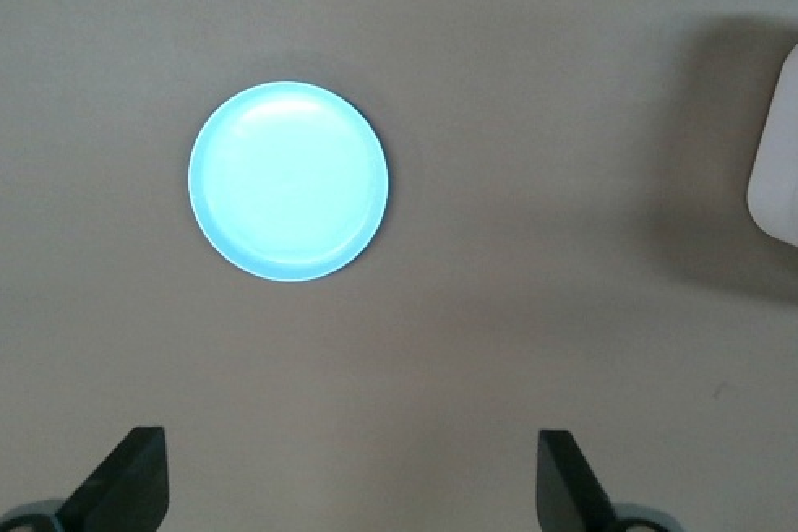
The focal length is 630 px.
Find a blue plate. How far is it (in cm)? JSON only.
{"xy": [286, 171], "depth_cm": 59.4}
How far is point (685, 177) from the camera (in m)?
0.594
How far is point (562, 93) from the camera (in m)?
0.583
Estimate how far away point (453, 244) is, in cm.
60.7
